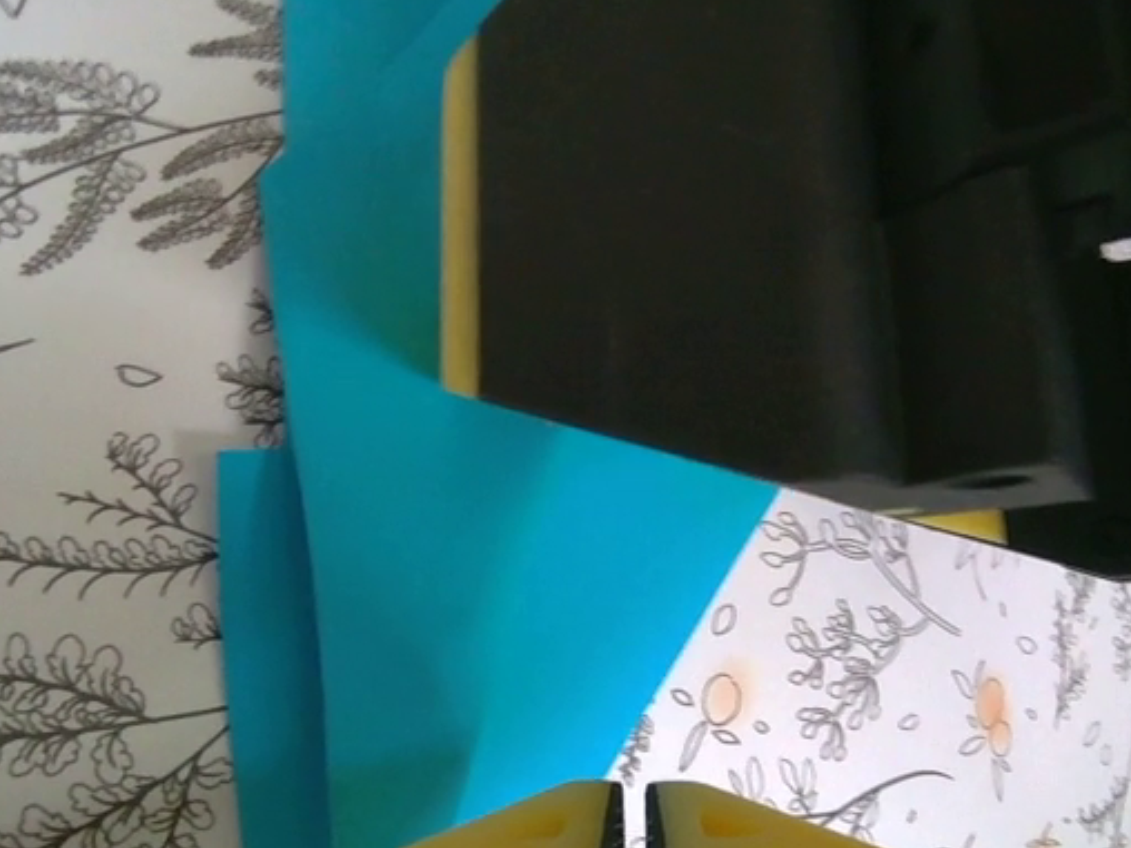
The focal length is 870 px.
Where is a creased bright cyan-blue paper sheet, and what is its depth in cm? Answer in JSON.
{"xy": [268, 604], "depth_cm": 10.3}
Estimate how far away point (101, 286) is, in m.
0.095
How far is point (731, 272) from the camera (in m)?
0.062
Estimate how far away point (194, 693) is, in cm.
9.8
